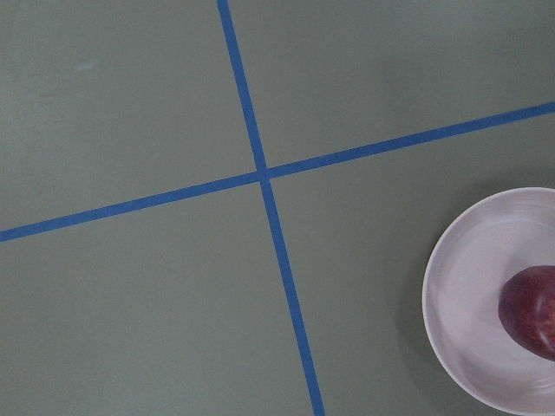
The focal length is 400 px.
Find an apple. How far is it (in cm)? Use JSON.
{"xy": [526, 298], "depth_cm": 32.4}
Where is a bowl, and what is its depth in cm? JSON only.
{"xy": [504, 236], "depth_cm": 37.3}
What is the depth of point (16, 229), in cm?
38.6
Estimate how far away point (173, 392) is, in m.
0.380
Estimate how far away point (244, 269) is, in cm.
38.3
